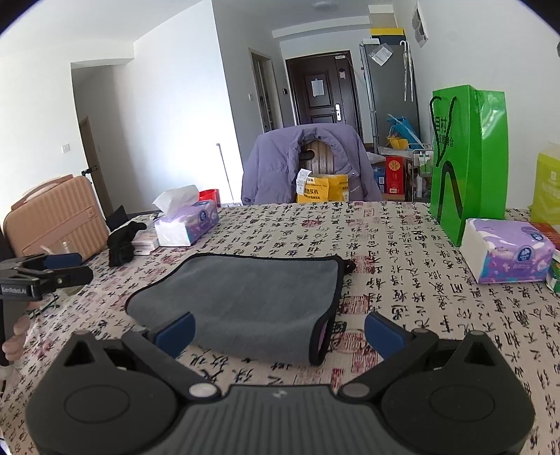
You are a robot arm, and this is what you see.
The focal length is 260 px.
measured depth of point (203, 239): 56.6 cm.
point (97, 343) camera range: 6.5 cm.
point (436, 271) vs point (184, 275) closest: Point (436, 271).
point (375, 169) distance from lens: 183.7 cm.
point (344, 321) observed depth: 28.6 cm.
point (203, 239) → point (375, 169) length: 166.6 cm.
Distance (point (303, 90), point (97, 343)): 496.1 cm.
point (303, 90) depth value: 403.6 cm.
